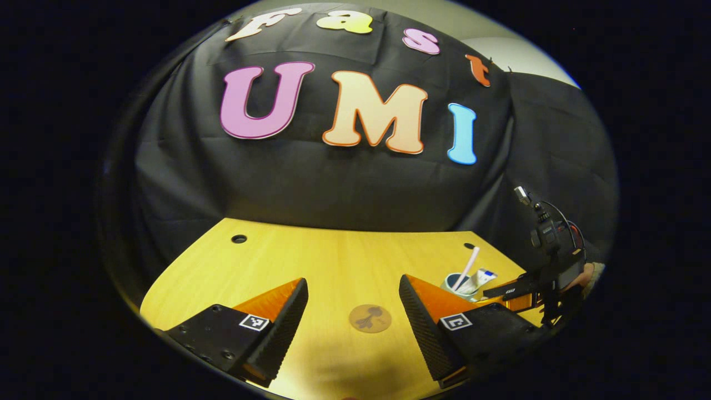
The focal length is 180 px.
(1) Find the depth of the yellow wood-grain desktop at pixel column 311, row 261. Measure in millimetres. Just the number.
Solution: 432
(2) Please identify which of point column 231, row 155 and point column 463, row 203 is nearest the camera.
Solution: point column 231, row 155
(3) How far from the camera would you say point column 224, row 120 is? Measure in millimetres. Just the number.
Solution: 384
(4) Depth check: is point column 313, row 286 in front of point column 204, row 177 from the camera's point of view? Answer yes or no.
Solution: Yes.
